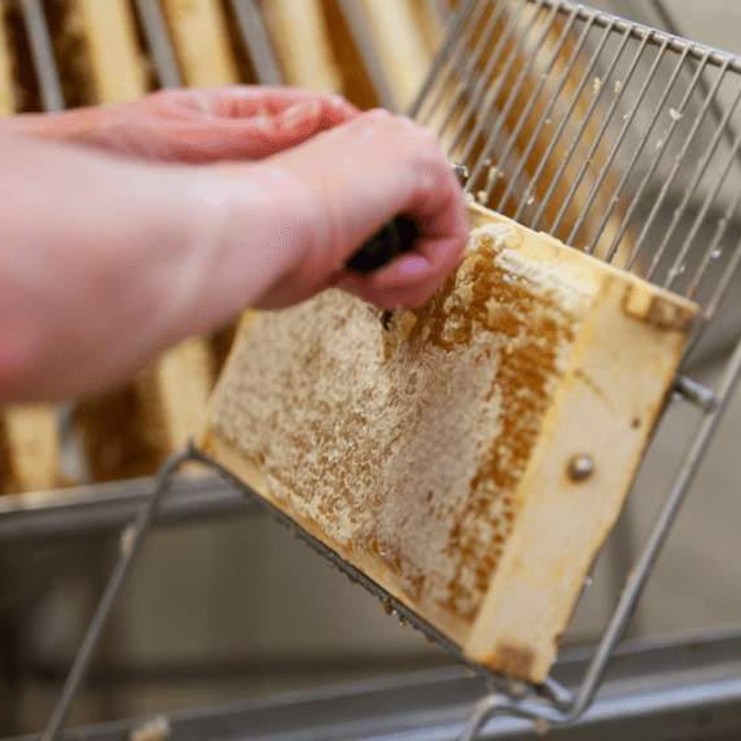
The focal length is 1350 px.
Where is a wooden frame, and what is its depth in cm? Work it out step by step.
Position in the image: (461, 430)
Endpoints: (236, 474), (670, 382)
Span in the image = sqrt((670 - 236)^2 + (474 - 382)^2) = 444 px
True span ≈ 27.0 cm
Distance from the camera = focal length * true span / span in the image = 1350 * 27.0 / 444 = 82.1 cm
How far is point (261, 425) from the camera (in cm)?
97.9
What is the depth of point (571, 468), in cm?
78.9
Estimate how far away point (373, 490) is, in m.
0.873
